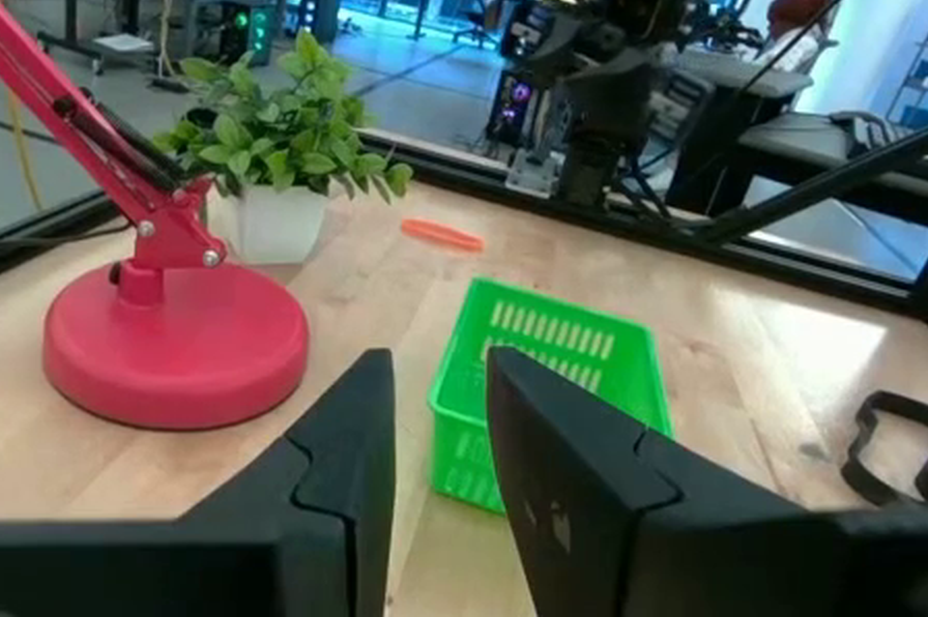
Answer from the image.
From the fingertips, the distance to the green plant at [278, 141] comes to 34.9 cm.
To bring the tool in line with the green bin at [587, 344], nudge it right.
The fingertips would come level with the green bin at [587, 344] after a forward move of 27.5 cm.
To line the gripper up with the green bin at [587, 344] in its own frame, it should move 12.1 cm right and 14.1 cm down.
